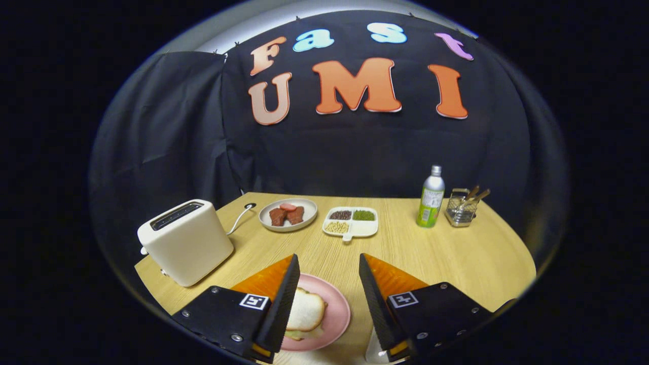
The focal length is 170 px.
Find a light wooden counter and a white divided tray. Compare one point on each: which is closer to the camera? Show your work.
Light wooden counter: pixel (456, 253), depth ≈ 29.5 cm
White divided tray: pixel (351, 222), depth ≈ 49.0 cm
Compare the depths: 29.5 < 49.0
Answer: light wooden counter
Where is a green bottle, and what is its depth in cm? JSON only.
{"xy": [431, 198], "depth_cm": 38.5}
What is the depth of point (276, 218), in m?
0.526
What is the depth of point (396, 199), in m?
0.628
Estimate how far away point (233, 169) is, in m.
1.031
